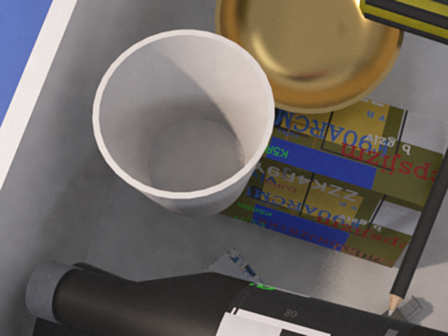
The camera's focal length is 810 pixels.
<question>Between point (x=416, y=82) and point (x=183, y=136), which is at greater depth?</question>
<answer>point (x=416, y=82)</answer>
<question>depth check: the cup near (x=185, y=120) beyond point (x=437, y=298)? (Y/N)</question>
<answer>N</answer>
<question>Give me the range from the camera to point (x=367, y=213).</question>
<answer>50.6 centimetres</answer>
<question>Depth to point (x=226, y=10), please.</question>
<answer>50.0 centimetres</answer>
<question>Estimate the camera's range to point (x=304, y=172).</question>
<answer>48.8 centimetres</answer>
